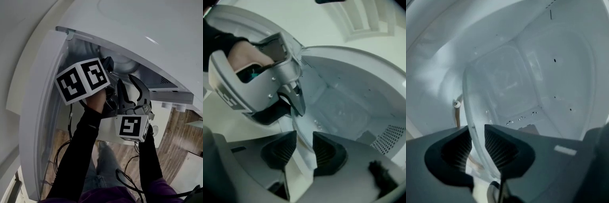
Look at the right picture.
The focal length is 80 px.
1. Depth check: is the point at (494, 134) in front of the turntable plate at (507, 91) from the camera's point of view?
yes
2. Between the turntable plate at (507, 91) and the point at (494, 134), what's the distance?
22.8 cm
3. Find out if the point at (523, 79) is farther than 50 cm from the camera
no
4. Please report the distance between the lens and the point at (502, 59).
24.3 cm
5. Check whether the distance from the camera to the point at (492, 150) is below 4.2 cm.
no
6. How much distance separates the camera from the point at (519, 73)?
27.3 cm
